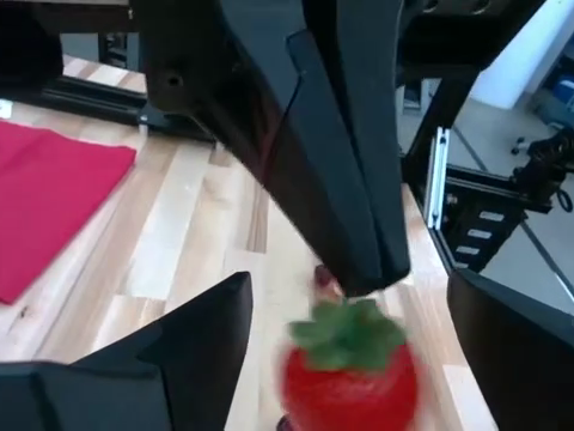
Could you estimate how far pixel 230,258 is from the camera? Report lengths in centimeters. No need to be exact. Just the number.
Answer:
41
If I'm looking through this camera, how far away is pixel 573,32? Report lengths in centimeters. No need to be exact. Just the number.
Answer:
407
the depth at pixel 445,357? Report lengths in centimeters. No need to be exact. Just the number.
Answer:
38
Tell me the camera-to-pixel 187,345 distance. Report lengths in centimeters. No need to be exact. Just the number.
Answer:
7
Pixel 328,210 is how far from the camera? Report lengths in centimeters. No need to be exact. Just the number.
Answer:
8
